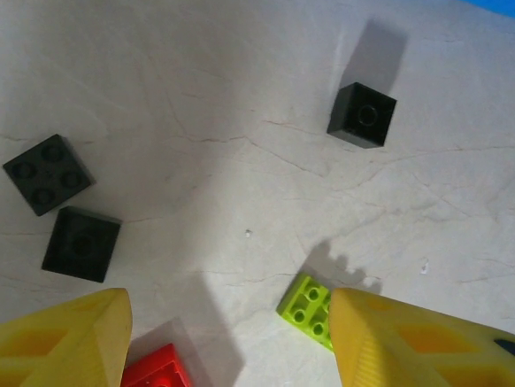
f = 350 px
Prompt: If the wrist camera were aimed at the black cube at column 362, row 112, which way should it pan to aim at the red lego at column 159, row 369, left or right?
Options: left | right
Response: left

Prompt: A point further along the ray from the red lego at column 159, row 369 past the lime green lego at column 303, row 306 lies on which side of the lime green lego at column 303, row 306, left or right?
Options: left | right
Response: right

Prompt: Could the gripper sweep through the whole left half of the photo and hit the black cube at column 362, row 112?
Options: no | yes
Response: no

